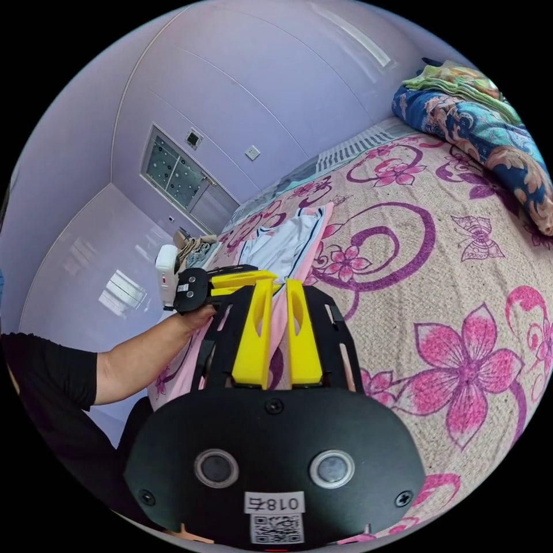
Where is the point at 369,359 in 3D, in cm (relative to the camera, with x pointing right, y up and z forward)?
(10.0, -8.4, 14.8)

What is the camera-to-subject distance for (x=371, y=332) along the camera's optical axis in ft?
0.543

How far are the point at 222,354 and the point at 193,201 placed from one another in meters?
2.260

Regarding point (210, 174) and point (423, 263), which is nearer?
point (423, 263)

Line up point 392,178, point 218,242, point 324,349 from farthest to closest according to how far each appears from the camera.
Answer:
1. point 218,242
2. point 392,178
3. point 324,349

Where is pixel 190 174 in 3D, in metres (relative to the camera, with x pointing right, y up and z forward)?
(-0.972, 1.207, 1.441)

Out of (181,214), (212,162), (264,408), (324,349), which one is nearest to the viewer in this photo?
(264,408)

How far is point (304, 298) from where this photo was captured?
0.099m

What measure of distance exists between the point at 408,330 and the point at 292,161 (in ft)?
4.605

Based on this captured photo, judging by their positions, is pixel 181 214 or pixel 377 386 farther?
pixel 181 214

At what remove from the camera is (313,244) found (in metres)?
0.318

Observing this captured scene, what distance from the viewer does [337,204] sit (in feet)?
1.221

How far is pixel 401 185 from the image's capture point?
257 millimetres

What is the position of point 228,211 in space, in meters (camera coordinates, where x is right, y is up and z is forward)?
(-0.570, 0.832, 1.766)

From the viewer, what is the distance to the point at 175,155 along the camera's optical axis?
4.112ft

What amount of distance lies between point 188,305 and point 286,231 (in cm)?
30.2

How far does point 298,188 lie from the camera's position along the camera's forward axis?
0.692 metres

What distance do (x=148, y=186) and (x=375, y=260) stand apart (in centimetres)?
282.5

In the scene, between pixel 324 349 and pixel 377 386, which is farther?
pixel 377 386

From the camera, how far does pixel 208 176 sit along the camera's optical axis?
4.607ft

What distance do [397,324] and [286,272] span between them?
22.4cm

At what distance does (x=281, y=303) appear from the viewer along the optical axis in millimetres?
275

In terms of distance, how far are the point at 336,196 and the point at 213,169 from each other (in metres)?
1.514
